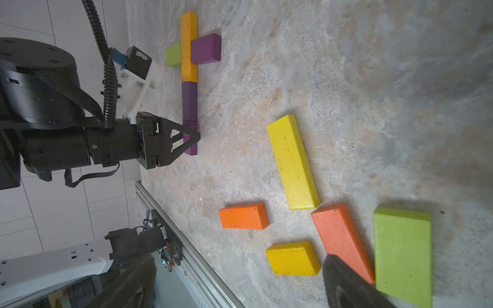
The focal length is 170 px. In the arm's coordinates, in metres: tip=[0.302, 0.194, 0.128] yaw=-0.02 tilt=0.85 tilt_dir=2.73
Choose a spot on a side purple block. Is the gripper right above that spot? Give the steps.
Side purple block: pixel (207, 49)
Spot straight below the gripper: (320, 204)
Error right in the image ≈ -0.169 m
Error up in the image ≈ 0.174 m
Image right, in the arm's axes = (cos(yaw), sin(yaw)) = (cos(-0.02), sin(-0.02)) = (1.000, -0.020)
Image up, in the arm's axes = (-sin(yaw), cos(yaw)) = (0.020, 1.000)
Move = error right * image right + error up * image up = -0.169 * (1.000, -0.020) + 0.174 * (0.020, 1.000) = (-0.166, 0.177) m
Target = tip + move = (0.302, 0.194) + (-0.166, 0.177) = (0.136, 0.371) m
Distance to move = sqrt((-0.166)^2 + 0.177^2) = 0.243 m
Lined up (within 0.02 m)? 0.243 >= 0.02, so no
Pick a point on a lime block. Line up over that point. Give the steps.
Lime block: pixel (173, 55)
Spot straight below the gripper: (320, 204)
Error right in the image ≈ -0.275 m
Error up in the image ≈ 0.194 m
Image right, in the arm's axes = (cos(yaw), sin(yaw)) = (cos(-0.02), sin(-0.02)) = (1.000, -0.020)
Image up, in the arm's axes = (-sin(yaw), cos(yaw)) = (0.020, 1.000)
Move = error right * image right + error up * image up = -0.275 * (1.000, -0.020) + 0.194 * (0.020, 1.000) = (-0.271, 0.200) m
Target = tip + move = (0.302, 0.194) + (-0.271, 0.200) = (0.031, 0.394) m
Distance to move = sqrt((-0.271)^2 + 0.200^2) = 0.337 m
Already lined up (within 0.02 m)? 0.337 >= 0.02, so no
